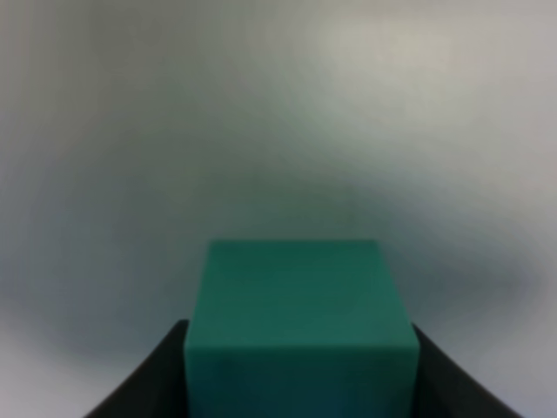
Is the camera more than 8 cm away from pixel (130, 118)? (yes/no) yes
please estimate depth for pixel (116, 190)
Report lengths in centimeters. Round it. 14 cm
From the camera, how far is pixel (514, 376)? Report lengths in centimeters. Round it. 17 cm
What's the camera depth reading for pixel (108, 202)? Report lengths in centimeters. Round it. 14 cm
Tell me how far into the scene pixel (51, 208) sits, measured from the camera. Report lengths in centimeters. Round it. 14 cm
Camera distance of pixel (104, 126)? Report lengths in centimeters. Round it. 14 cm
